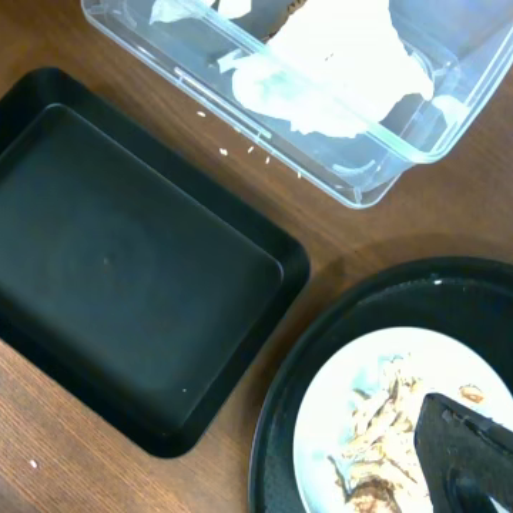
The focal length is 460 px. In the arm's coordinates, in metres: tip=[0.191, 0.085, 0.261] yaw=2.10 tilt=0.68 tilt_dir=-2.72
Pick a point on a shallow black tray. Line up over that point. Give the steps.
Shallow black tray: at (130, 277)
Where the gripper would land: (162, 377)
Gap right in the image ≈ -0.028 m
Gap up in the image ≈ 0.079 m
Image right, in the arm's axes = (cos(yaw), sin(yaw)) = (cos(2.10), sin(2.10)) = (-0.505, 0.863)
Image up, in the arm's axes = (-sin(yaw), cos(yaw)) = (-0.863, -0.505)
Move = gap right × image right + gap up × image up = -0.028 × (-0.505, 0.863) + 0.079 × (-0.863, -0.505) = (-0.054, -0.064) m
Target = tip + move = (0.191, 0.085) + (-0.054, -0.064) = (0.137, 0.021) m
Distance to move = √((-0.054)² + (-0.064)²) = 0.084 m
Already lined up (within 0.02 m)? 0.084 ≥ 0.02, so no
